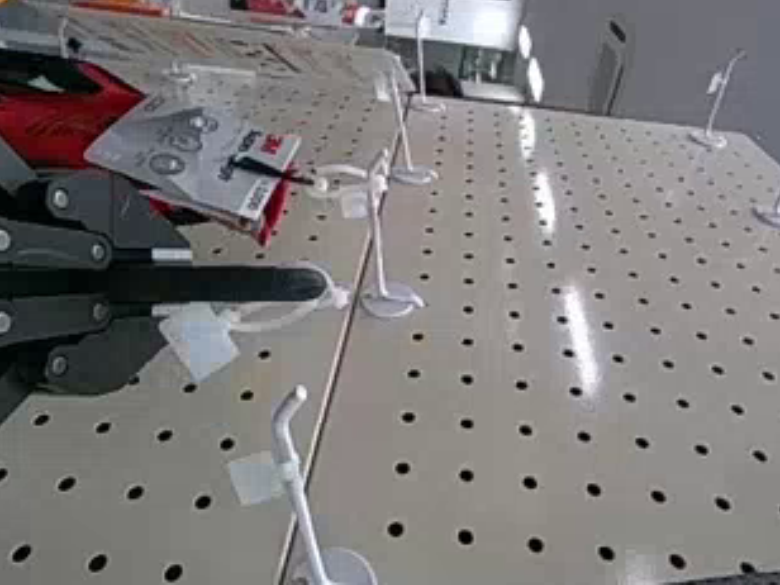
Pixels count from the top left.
Input: How wide does the white tag at pixel [254, 474] measure?
Output: 1.3 centimetres
